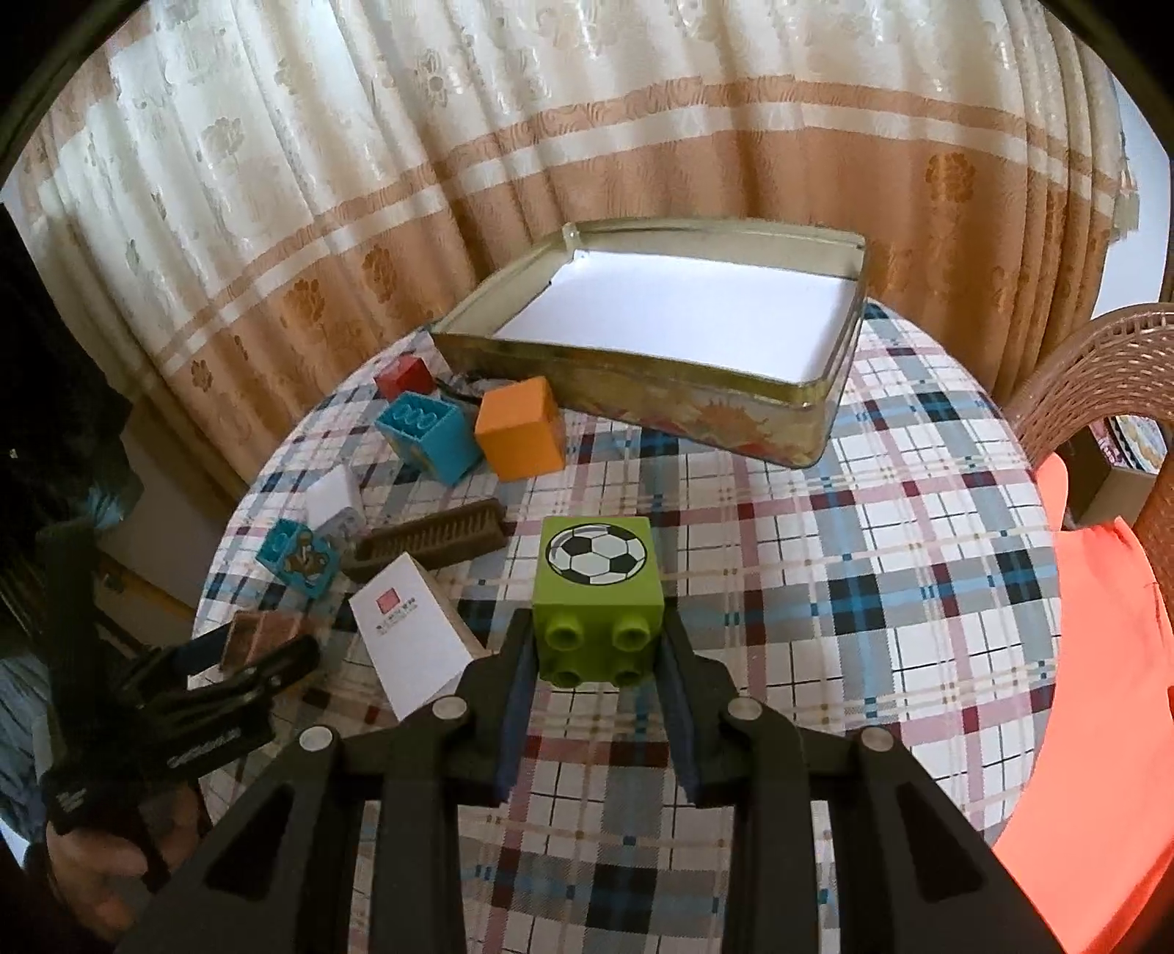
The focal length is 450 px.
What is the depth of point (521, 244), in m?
0.473
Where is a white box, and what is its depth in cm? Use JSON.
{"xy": [336, 514], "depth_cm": 25.1}
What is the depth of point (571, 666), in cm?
10.7
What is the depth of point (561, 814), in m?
0.131
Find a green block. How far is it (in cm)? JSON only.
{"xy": [596, 584], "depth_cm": 10.5}
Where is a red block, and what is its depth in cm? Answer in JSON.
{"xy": [405, 372], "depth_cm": 32.8}
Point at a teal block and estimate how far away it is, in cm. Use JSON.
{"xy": [430, 432], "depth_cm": 23.8}
